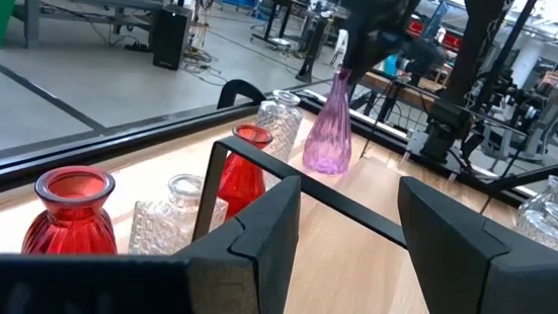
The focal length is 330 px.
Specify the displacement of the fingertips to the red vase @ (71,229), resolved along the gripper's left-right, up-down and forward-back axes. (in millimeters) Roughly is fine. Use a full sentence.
The TCP reaches the red vase @ (71,229) after a tool-frame translation of 158 millimeters to the left, 61 millimeters down and 62 millimeters forward.
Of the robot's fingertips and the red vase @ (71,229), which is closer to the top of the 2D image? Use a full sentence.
The robot's fingertips are closer to the top edge than the red vase @ (71,229).
